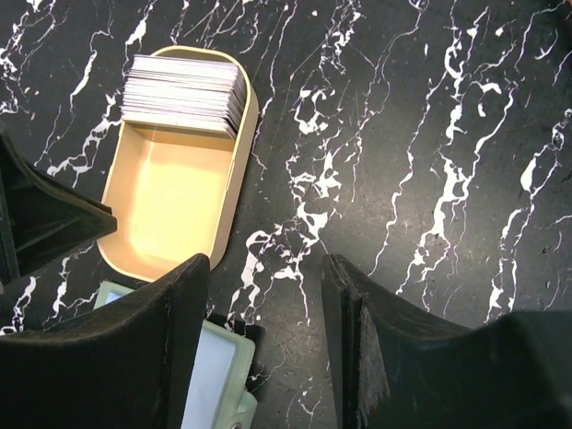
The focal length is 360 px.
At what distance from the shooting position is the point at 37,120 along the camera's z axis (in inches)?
13.99

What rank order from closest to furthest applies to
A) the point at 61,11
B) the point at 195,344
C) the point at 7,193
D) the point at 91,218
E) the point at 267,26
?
the point at 195,344 → the point at 7,193 → the point at 91,218 → the point at 267,26 → the point at 61,11

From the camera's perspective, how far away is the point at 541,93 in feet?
0.956

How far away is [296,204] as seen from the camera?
12.31 inches

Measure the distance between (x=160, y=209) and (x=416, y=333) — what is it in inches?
11.64

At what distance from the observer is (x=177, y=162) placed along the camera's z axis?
326 millimetres

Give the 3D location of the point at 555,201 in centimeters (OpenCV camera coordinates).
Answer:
(21.3, -1.1, 28.3)

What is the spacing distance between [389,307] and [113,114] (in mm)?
340

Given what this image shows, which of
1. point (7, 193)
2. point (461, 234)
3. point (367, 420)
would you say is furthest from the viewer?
point (461, 234)

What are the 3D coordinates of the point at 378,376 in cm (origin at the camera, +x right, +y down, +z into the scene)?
(1.8, 3.2, 7.0)

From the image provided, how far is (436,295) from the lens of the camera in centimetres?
29.1

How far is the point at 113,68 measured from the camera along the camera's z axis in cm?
34.7

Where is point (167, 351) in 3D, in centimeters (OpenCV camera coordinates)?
(-3.0, 3.4, 9.0)

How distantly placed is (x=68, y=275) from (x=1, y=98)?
0.195 m

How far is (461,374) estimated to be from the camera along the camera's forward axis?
0.046 m

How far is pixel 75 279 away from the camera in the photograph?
1.106ft

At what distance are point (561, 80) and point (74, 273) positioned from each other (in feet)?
1.489

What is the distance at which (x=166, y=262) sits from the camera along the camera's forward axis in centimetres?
31.9

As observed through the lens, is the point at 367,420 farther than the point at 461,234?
No

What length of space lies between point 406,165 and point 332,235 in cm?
8.5

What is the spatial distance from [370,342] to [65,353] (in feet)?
0.181

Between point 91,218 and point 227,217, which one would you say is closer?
point 91,218
